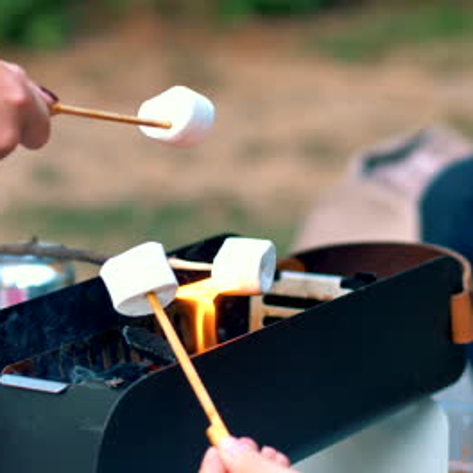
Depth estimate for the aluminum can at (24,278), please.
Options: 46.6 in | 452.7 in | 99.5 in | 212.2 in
46.6 in
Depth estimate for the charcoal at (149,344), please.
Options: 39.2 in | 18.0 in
39.2 in
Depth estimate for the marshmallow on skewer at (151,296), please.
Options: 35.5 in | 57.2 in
35.5 in
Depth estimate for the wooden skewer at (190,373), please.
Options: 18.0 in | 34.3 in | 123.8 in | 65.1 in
34.3 in
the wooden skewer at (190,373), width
0.2 in
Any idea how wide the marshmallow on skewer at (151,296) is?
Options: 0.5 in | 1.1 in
1.1 in
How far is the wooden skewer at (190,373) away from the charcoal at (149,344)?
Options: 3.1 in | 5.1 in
5.1 in
